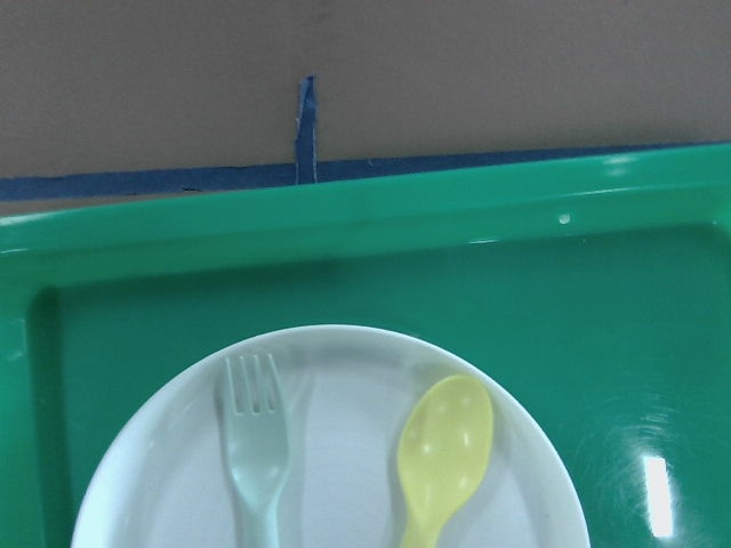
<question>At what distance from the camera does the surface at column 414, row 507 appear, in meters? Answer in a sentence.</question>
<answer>Along the camera's viewing axis, the surface at column 414, row 507 is 0.206 meters out.</answer>
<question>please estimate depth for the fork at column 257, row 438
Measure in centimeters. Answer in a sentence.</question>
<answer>The camera is separated from the fork at column 257, row 438 by 21.0 centimeters.</answer>
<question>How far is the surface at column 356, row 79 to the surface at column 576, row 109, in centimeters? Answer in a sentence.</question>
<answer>The straight-line distance between the surface at column 356, row 79 and the surface at column 576, row 109 is 9.4 centimeters.</answer>
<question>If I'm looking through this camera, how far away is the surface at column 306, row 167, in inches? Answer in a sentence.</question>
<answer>From the lens, the surface at column 306, row 167 is about 8.9 inches away.</answer>
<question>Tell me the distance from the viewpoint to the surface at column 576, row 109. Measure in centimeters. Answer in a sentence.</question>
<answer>In camera coordinates, the surface at column 576, row 109 has a depth of 22.4 centimeters.</answer>
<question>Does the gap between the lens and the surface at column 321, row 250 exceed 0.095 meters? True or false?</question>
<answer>true</answer>
